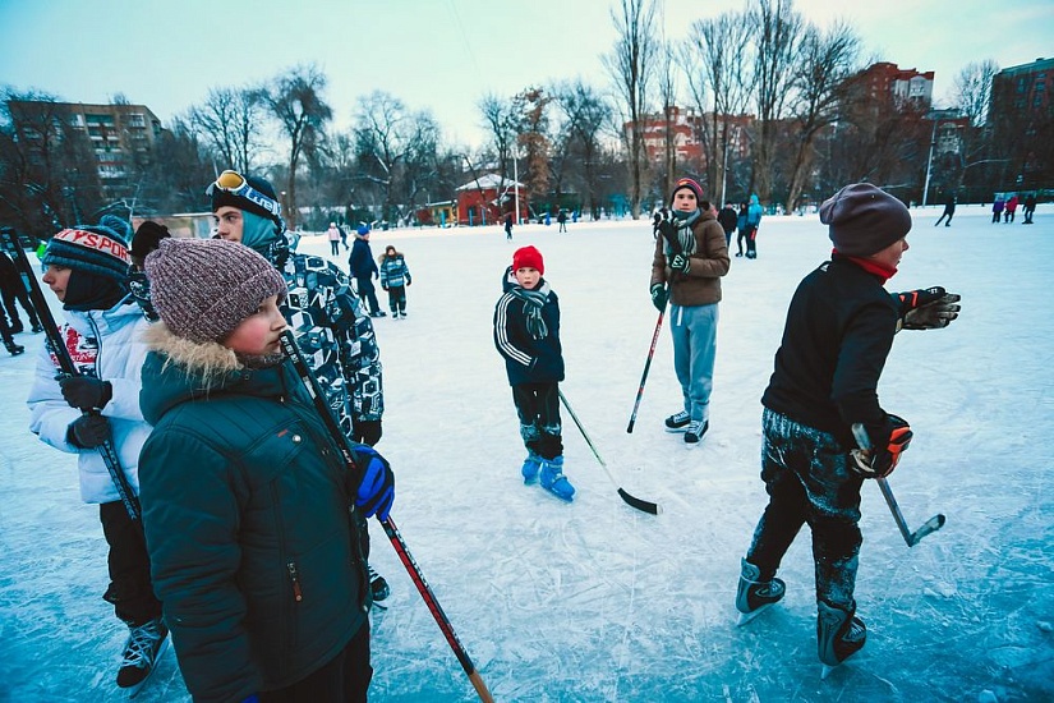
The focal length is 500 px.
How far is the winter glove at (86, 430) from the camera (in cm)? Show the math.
Edges: (67, 430), (110, 431)
Physical span ≈ 15.8 cm
Span in the image = √((110 − 67)² + (431 − 430)²) = 43 px
Depth = focal length × physical span / span in the image = 500 × 15.8 / 43 = 183.7 cm
